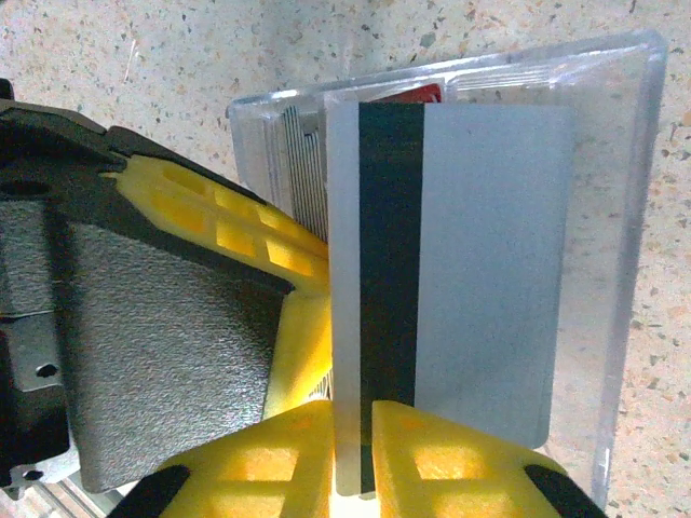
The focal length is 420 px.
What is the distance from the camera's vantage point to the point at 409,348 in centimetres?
8.9

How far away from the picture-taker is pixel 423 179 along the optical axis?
0.08 metres

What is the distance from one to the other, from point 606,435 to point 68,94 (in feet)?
0.93

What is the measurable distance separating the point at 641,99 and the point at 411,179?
8.4cm

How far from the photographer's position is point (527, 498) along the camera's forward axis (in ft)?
0.18

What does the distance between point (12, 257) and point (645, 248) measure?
154mm

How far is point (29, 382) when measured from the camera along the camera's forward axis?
0.07m

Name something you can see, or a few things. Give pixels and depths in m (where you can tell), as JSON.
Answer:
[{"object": "clear box", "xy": [637, 216]}, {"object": "grey card", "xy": [475, 270], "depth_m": 0.090}]

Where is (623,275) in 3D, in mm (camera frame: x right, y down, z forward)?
(87, 4, 131)

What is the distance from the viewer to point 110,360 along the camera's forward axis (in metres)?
0.07

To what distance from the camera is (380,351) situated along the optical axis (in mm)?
88

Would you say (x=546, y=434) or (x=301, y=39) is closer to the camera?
(x=546, y=434)

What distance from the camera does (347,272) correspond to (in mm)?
83

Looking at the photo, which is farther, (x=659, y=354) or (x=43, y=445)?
(x=659, y=354)

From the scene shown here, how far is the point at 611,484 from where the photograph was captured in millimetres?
152

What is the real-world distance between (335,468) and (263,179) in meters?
0.12

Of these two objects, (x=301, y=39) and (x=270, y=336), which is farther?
(x=301, y=39)

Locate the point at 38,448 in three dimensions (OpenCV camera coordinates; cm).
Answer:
(-6.1, 3.7, 8.3)
